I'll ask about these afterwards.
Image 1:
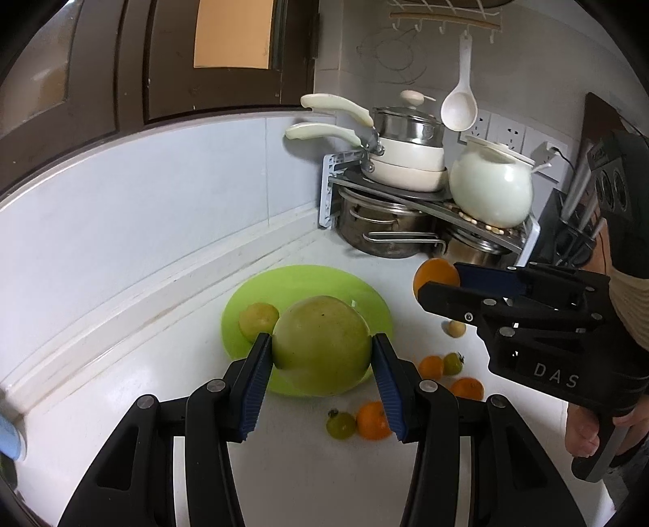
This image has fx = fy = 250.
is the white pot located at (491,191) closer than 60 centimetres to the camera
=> yes
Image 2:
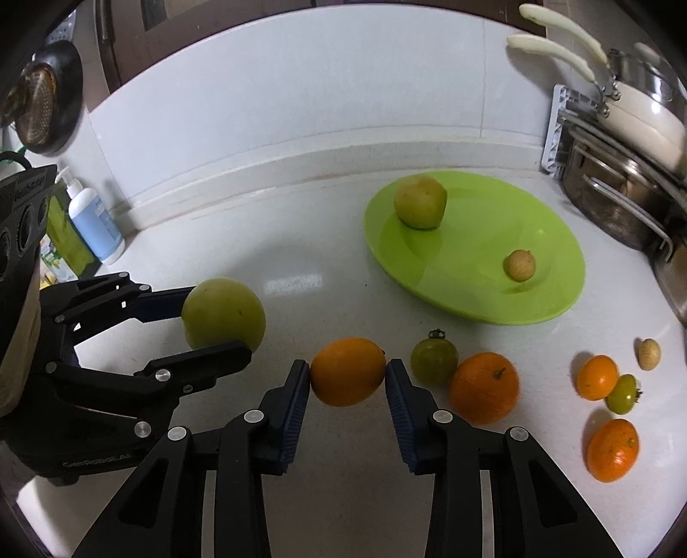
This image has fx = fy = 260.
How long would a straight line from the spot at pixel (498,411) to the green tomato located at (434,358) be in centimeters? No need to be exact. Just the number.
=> 5
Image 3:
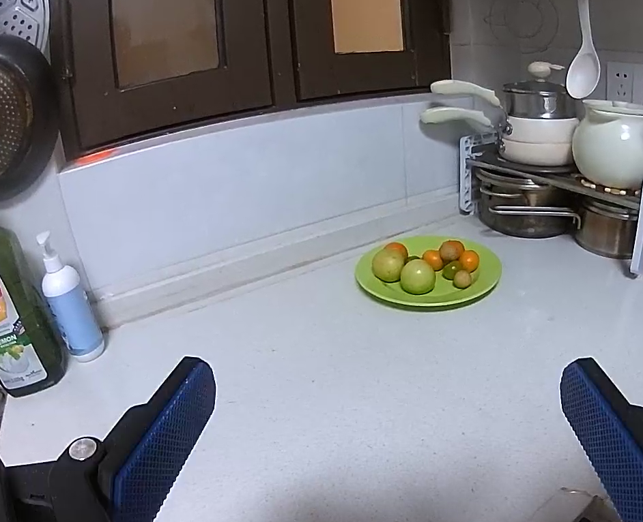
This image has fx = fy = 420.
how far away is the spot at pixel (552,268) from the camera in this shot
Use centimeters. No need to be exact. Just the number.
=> 60
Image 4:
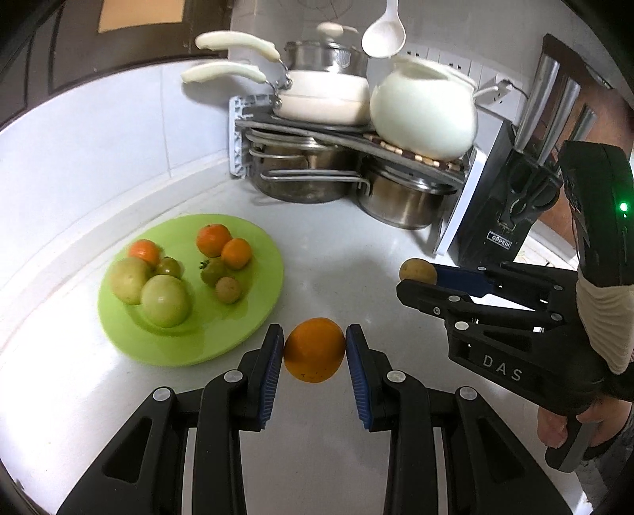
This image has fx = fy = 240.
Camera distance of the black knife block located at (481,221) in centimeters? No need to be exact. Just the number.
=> 28
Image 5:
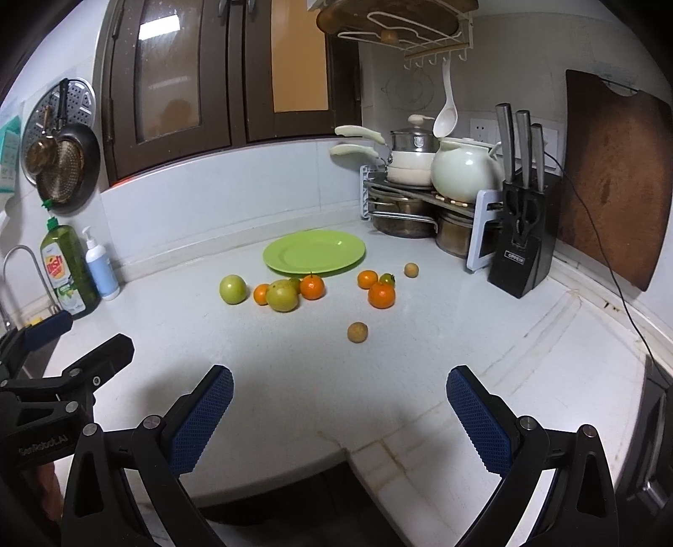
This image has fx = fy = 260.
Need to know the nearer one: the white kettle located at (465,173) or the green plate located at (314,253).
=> white kettle
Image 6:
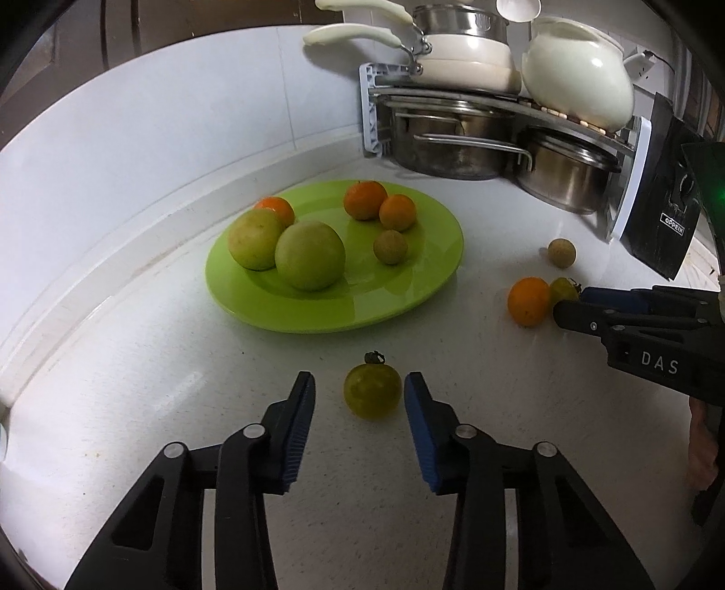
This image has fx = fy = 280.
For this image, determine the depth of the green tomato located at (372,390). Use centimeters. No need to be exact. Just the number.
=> 13
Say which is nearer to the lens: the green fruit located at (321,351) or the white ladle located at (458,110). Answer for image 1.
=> green fruit
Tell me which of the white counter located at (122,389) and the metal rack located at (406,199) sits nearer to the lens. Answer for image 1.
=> white counter
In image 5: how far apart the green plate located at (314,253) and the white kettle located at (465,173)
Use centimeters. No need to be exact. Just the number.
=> 36
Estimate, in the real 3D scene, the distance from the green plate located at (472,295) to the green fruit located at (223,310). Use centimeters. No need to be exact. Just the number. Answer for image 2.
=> 16
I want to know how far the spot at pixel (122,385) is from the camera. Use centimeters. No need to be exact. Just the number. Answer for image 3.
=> 48
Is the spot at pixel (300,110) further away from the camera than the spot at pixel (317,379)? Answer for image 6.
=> yes
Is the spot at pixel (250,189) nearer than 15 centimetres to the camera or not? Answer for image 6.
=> no
